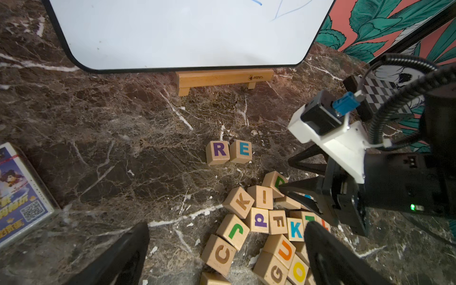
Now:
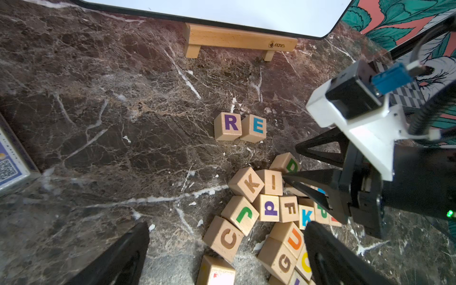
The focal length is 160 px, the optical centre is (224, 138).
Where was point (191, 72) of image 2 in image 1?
[183, 108]
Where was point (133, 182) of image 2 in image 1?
[137, 210]
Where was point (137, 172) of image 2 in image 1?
[140, 201]
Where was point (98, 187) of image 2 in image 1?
[108, 216]
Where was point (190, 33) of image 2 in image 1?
[179, 80]
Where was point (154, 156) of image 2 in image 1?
[154, 185]
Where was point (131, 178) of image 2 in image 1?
[135, 207]
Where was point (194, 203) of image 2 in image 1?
[192, 224]
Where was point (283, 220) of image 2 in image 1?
[272, 232]
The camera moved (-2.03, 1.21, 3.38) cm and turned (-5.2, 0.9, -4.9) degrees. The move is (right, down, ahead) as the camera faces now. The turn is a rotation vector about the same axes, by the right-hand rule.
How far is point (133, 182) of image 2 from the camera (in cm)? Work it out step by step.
Match in image 1: (137, 210)
Lens distortion: small
With the camera's turn undone = (137, 210) rotated by (5.2, -0.9, 4.9) degrees = (132, 186)
Disparity in y = 186 - 182 = 4 px, too small to triangulate
Depth ~ 17.7 cm
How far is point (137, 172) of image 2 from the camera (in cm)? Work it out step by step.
Match in image 1: (140, 201)
Lens distortion: small
With the camera's turn undone = (140, 201) rotated by (5.2, -0.9, 4.9) degrees = (135, 178)
Disparity in y = 178 - 172 = 6 px, too small to triangulate
Depth ~ 18.0 cm
